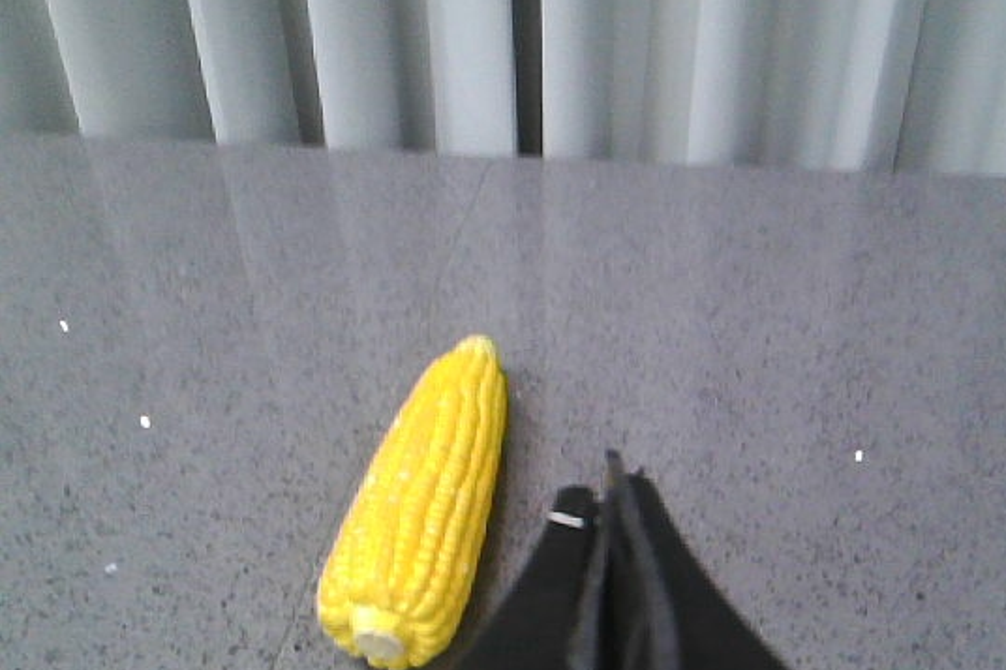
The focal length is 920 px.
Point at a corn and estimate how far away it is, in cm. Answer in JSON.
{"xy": [396, 580], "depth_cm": 31.0}
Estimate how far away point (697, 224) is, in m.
0.63
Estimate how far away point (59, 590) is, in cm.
35.6
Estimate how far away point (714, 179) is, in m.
0.69
